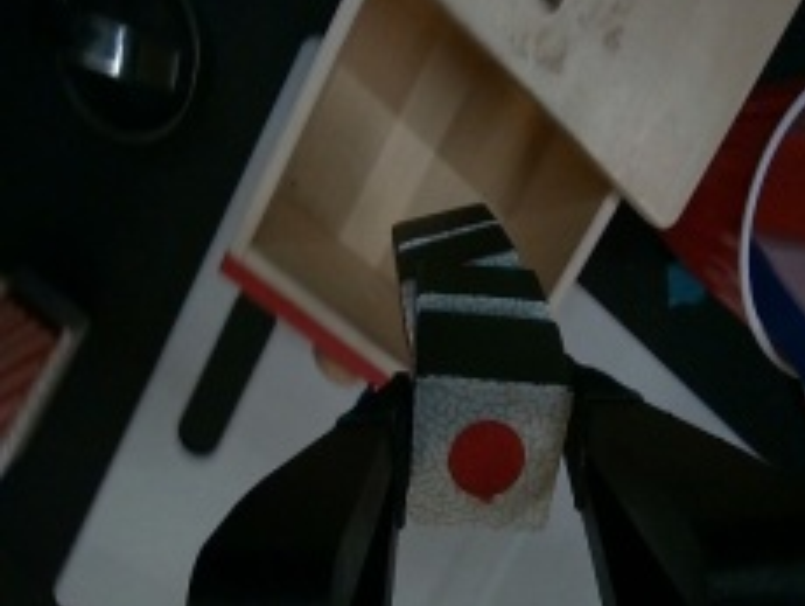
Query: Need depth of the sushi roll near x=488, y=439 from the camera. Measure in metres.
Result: About 0.120 m from the camera.
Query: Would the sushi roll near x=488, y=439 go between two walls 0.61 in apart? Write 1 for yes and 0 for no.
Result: 0
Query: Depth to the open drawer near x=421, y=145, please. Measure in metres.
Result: The camera is 0.296 m from the open drawer near x=421, y=145.
